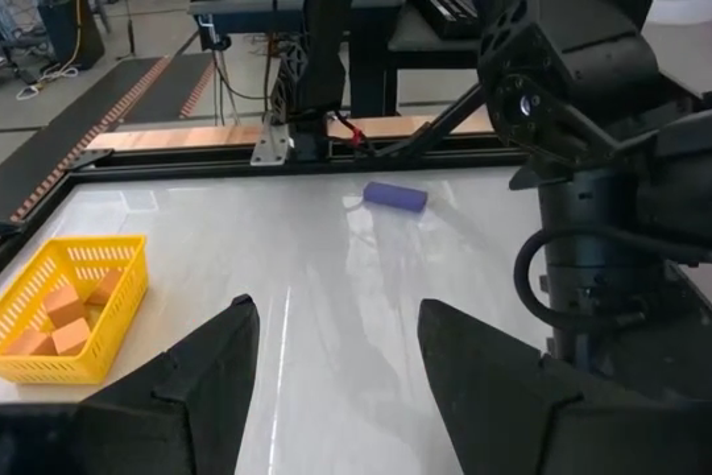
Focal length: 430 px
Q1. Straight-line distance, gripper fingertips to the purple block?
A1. 447 mm.

